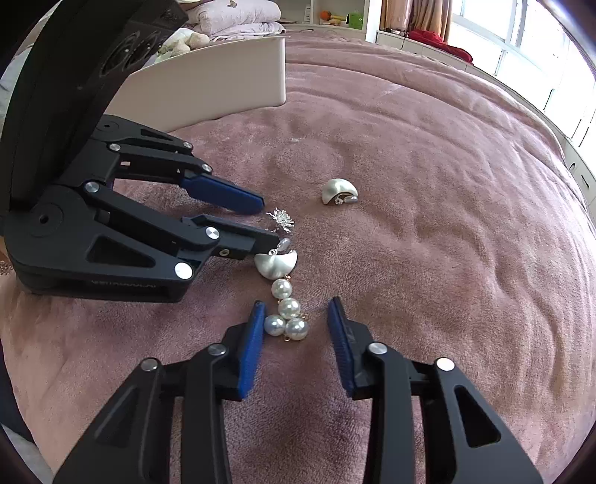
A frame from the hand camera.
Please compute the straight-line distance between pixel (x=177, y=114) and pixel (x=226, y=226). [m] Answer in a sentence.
Pixel (x=177, y=114) and pixel (x=226, y=226) are 0.214 m apart.
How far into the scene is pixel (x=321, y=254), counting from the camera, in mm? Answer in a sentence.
From where the picture was taken, pixel (x=321, y=254) is about 131 mm away.
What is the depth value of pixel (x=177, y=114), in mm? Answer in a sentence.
From where the picture was taken, pixel (x=177, y=114) is about 214 mm away.
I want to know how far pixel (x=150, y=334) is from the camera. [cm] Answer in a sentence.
Along the camera's viewing axis, pixel (x=150, y=334) is 9.8 cm out.
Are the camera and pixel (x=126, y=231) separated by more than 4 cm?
Yes
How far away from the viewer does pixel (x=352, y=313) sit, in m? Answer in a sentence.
Relative to the camera, pixel (x=352, y=313) sits at a depth of 0.112 m.
